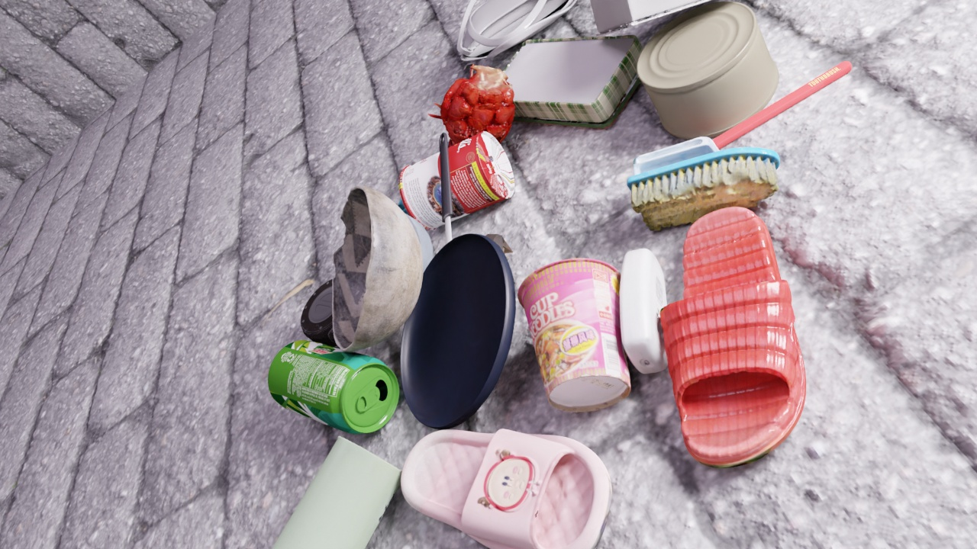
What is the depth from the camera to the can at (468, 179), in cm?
86.5
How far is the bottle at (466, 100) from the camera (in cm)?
89.3
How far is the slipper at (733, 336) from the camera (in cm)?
56.2
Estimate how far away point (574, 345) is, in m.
0.566
